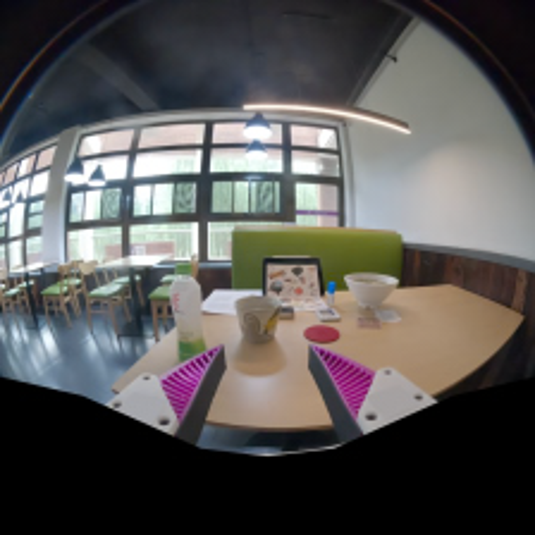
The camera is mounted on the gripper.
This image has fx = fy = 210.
### With the camera at the origin and axes x forward, y left, z up, what are the coordinates of the long ceiling lamp in m?
1.031, -0.360, 1.005

### Suppose the camera sits at the origin with axes x forward, y left, z up. Where, in m, is the upright framed sign?
0.866, -0.103, -0.048

### Where in 3D space is the upright bottle, relative to the camera? Use the camera axes x forward, y left, z up and give the answer in m.
0.344, 0.142, -0.092

